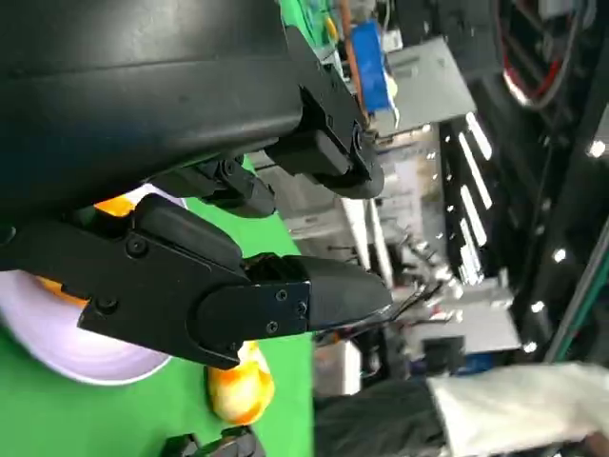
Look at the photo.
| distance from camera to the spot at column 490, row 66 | 214.7cm. |
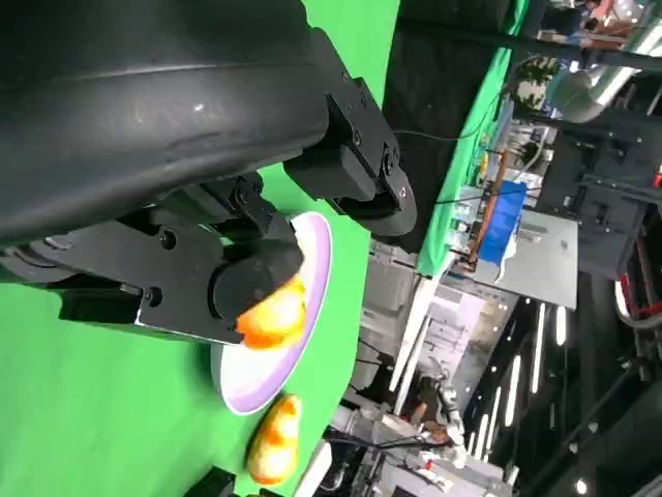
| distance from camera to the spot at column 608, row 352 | 528.1cm. |
